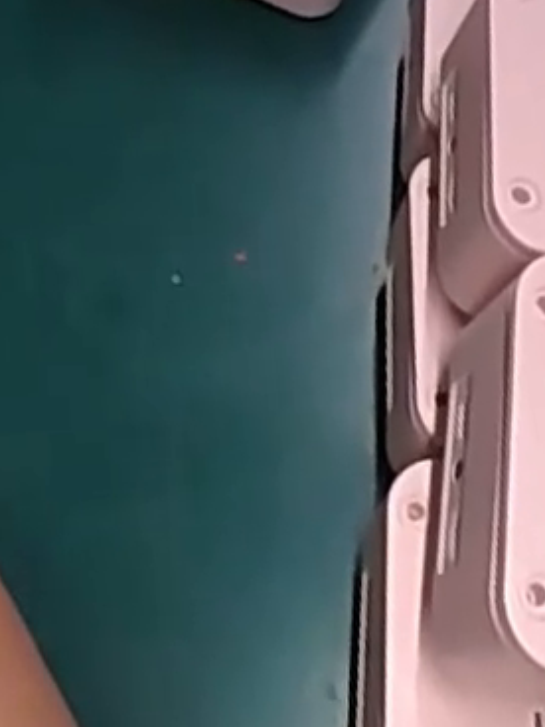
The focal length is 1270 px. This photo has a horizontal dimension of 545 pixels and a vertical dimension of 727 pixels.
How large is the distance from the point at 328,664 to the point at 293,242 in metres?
0.14

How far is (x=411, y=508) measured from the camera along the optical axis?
0.35 metres

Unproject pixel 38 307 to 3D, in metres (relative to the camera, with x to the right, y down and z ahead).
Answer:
(-0.087, -0.021, 0.470)

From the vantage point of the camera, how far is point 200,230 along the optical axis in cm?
45.9

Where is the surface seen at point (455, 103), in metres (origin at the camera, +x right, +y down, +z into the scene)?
(0.054, -0.076, 0.368)

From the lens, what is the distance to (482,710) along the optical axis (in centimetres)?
32.7

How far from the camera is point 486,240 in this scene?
324mm

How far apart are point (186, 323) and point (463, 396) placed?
14.3 cm

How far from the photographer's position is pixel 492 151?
0.33 metres

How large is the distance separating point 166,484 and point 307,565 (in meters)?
0.06

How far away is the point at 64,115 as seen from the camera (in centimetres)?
51.1

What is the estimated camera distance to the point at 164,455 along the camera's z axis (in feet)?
1.43

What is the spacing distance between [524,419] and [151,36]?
0.910ft

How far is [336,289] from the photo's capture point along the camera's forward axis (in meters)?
0.44

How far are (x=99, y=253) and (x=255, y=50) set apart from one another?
104 millimetres

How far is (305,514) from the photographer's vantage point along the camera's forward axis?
0.41 metres

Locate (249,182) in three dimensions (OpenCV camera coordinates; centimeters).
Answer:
(-0.8, -6.7, 46.5)

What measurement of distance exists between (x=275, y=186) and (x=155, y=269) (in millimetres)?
53
